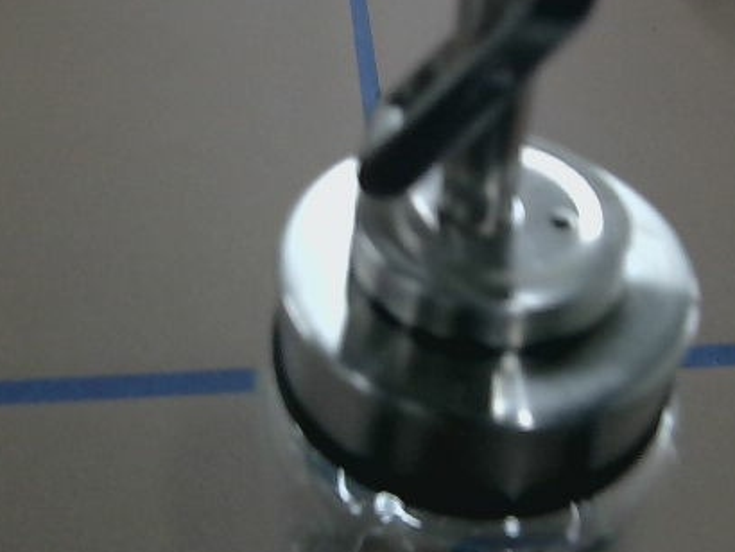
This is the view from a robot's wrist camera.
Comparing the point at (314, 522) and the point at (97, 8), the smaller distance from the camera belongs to the point at (314, 522).
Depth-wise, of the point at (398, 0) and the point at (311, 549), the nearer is the point at (311, 549).
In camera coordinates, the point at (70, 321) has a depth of 30.7 centimeters.
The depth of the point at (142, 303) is 31.4 centimeters.
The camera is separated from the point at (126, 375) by 29.1 centimeters.
